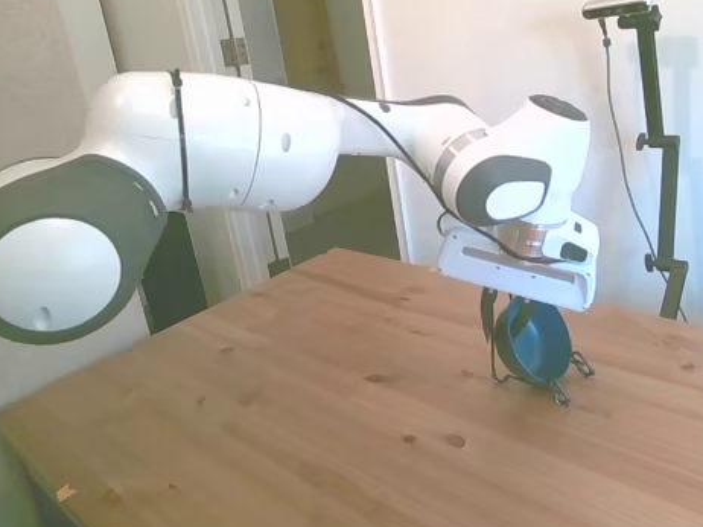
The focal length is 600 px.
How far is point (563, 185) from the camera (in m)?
0.650
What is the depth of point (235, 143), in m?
0.443
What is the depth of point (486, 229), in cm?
73.4
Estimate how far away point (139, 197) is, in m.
0.396
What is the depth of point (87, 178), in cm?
37.1
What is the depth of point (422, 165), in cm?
65.2
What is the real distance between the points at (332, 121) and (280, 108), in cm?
5.3
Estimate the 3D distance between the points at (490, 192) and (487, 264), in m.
0.178
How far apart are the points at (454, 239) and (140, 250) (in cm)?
41.8
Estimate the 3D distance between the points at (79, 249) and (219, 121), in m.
0.132
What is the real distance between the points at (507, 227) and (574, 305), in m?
0.142
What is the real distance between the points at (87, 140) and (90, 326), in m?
0.132
